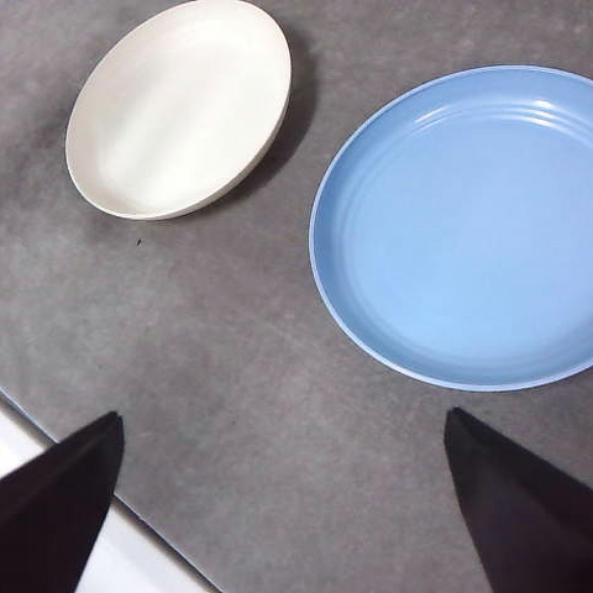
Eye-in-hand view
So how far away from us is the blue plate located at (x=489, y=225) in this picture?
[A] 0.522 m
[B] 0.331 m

[B]

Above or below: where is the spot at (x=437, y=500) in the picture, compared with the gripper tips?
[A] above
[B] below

[B]

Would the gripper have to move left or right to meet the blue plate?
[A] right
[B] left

[A]

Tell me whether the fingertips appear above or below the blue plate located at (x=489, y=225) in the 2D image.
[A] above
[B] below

[B]

